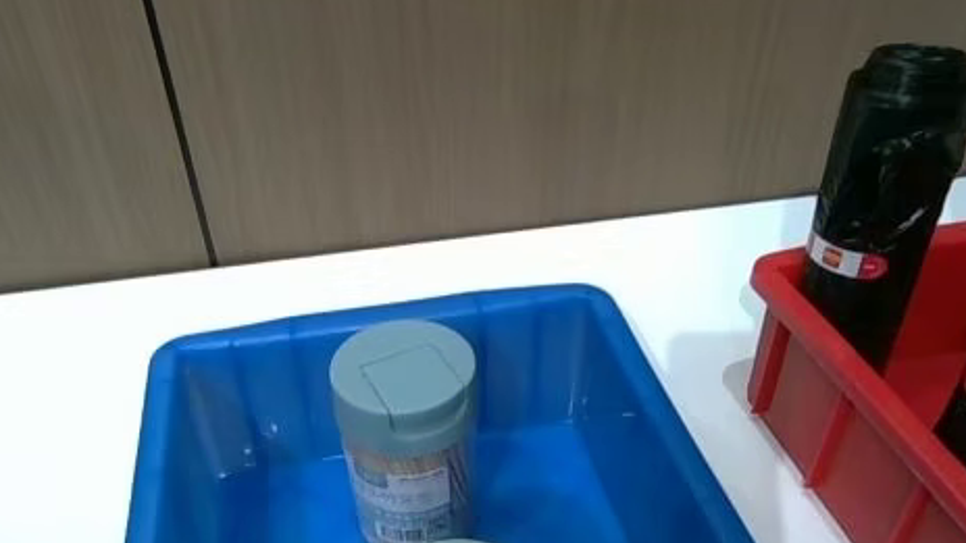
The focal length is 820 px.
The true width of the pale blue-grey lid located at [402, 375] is 1.8 inches.
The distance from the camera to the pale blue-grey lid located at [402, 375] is 10.4 inches.
